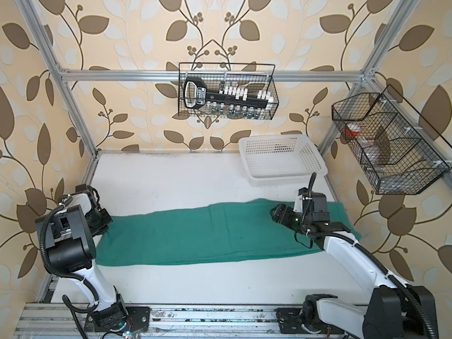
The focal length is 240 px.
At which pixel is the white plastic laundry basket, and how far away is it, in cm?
(287, 159), 119.8 cm
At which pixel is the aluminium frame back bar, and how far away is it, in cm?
(66, 75), 92.7 cm
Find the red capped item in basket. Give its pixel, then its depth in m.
(352, 128), 0.890 m
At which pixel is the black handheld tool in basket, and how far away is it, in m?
(196, 94), 0.862 m
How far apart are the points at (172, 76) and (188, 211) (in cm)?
53.9
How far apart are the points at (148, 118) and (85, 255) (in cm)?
75.1
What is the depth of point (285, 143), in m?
1.174
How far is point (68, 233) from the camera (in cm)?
54.6
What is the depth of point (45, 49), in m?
0.846
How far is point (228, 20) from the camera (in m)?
0.803
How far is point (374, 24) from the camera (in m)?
0.810
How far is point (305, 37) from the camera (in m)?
0.839
